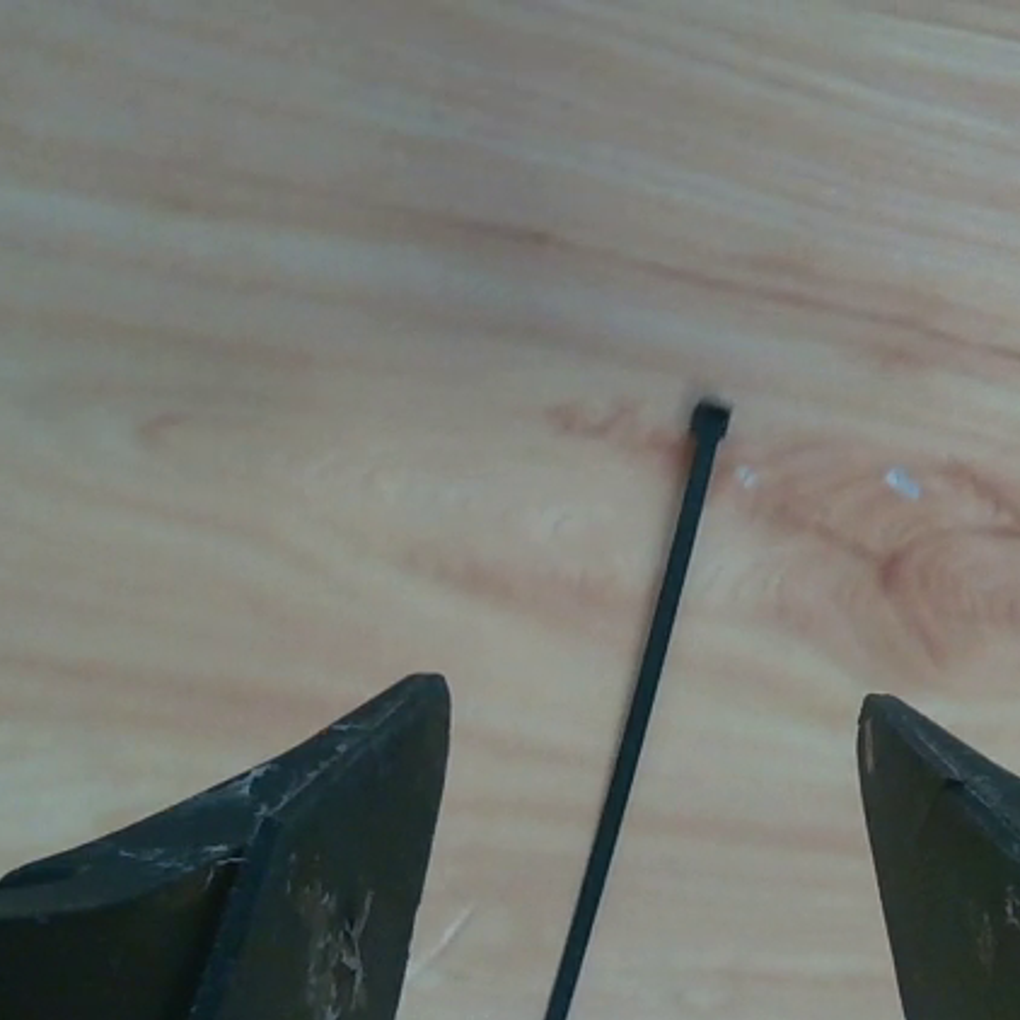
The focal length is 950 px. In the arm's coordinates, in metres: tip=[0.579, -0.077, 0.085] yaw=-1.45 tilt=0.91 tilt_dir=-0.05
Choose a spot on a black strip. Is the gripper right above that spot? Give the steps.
Black strip: pixel (711, 416)
Going straight down, the gripper lands at: (591, 675)
Gap right in the image ≈ 0.026 m
Gap up in the image ≈ 0.060 m
Image right, in the arm's axes = (cos(yaw), sin(yaw)) = (cos(-1.45), sin(-1.45)) = (0.121, -0.993)
Image up, in the arm's axes = (-sin(yaw), cos(yaw)) = (0.993, 0.121)
Move = gap right * image right + gap up * image up = 0.026 * (0.121, -0.993) + 0.060 * (0.993, 0.121) = (0.063, -0.019) m
New position = tip + move = (0.579, -0.077) + (0.063, -0.019) = (0.642, -0.096) m
Distance to move = sqrt(0.063^2 + (-0.019)^2) = 0.066 m
Lined up (within 0.02 m)? 0.066 >= 0.02, so no
